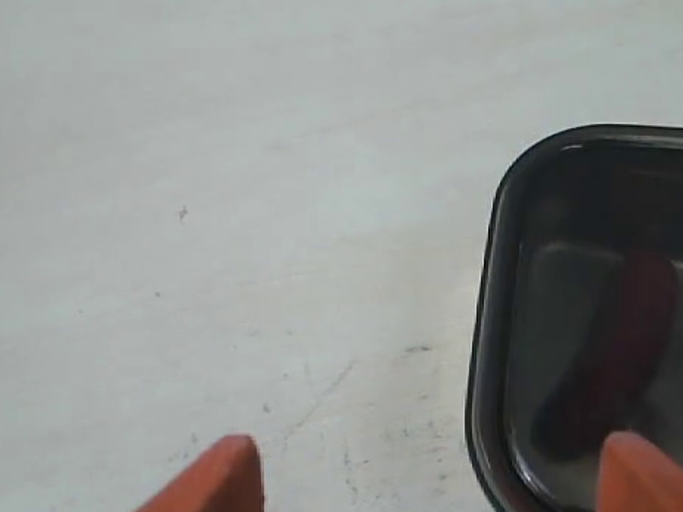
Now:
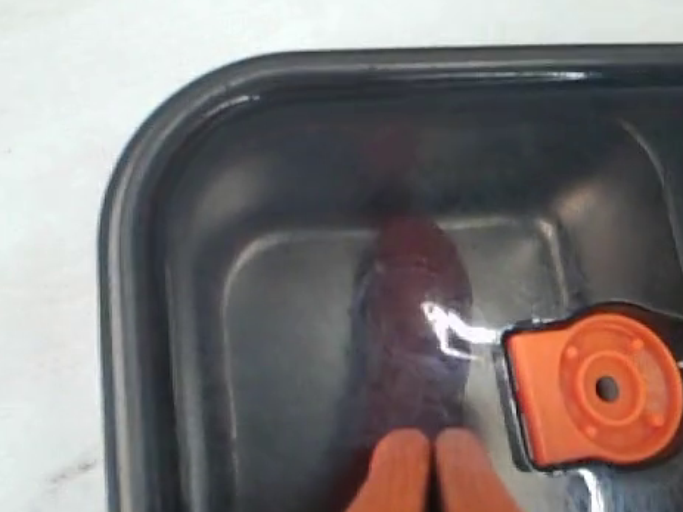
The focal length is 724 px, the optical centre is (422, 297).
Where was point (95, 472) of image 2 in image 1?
[430, 352]
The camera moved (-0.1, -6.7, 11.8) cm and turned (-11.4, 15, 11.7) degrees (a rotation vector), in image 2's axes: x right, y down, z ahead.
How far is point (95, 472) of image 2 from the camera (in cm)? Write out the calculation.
Same point in image 1: (430, 352)
Lens distortion: small
With the camera's turn undone = (430, 352) rotated by (11.4, -15, -11.7) degrees = (233, 224)
Shift in y = 224 - 472 = -248 px
Pixels from centre = 224 - 297 = -73 px
Depth = (focal length × move down - pixels from centre × move ahead) / shift = (724 × (-6.7) - (-73) × 11.8) / (-248) = (-4850.8 - (-861.4)) / (-248) = -3989.4 / (-248) = 16.1 cm
